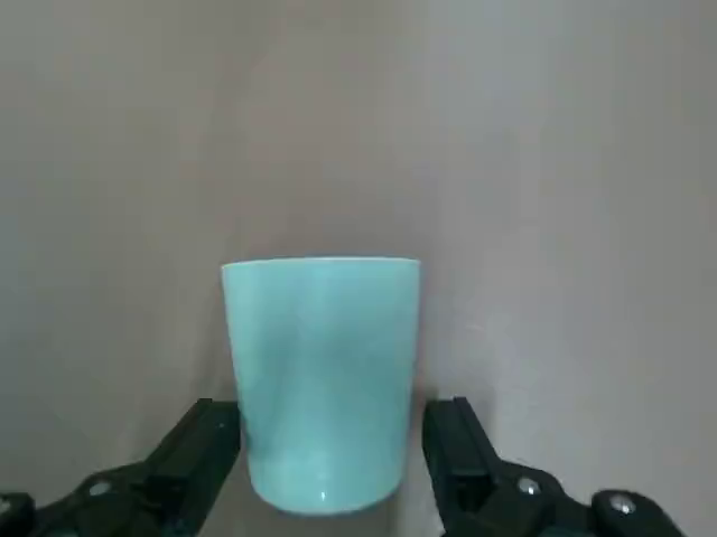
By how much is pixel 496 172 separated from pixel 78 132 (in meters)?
0.215

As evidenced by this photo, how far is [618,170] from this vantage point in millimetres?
205

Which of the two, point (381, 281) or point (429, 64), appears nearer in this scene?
point (381, 281)

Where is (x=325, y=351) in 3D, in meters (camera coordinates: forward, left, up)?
(0.134, 0.011, -0.024)

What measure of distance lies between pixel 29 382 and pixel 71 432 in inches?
1.27

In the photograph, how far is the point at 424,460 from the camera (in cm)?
18.5

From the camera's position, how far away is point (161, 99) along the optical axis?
22.6 centimetres

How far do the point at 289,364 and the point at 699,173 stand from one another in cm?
20.8

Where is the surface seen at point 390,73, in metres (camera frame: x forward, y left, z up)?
(0.220, -0.015, 0.102)

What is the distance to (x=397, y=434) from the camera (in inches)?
5.75

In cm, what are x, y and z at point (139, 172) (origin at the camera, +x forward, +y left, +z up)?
(21.9, 11.3, 5.1)

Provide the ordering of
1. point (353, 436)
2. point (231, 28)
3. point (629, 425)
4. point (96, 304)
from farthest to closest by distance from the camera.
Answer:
1. point (231, 28)
2. point (96, 304)
3. point (629, 425)
4. point (353, 436)

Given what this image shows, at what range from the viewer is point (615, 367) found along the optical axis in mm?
189

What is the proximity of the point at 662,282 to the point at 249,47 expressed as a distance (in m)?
0.234

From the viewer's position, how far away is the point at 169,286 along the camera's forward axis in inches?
8.16

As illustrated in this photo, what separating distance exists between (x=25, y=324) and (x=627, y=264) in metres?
0.286

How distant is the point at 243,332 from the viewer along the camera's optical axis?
0.143m

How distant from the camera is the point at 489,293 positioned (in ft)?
0.650

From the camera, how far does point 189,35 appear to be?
23.1cm

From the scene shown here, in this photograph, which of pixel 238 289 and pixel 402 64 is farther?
pixel 402 64

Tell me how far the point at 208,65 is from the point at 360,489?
0.216 metres

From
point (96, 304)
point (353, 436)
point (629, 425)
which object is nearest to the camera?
point (353, 436)

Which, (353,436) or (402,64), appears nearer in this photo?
(353,436)
